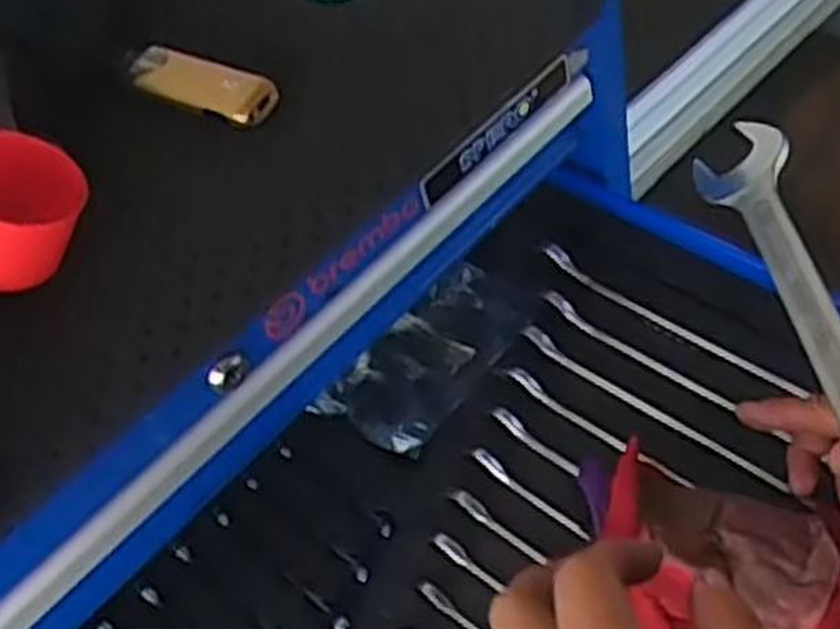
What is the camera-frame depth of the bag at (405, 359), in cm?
66.4
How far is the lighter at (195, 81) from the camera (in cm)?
60.7
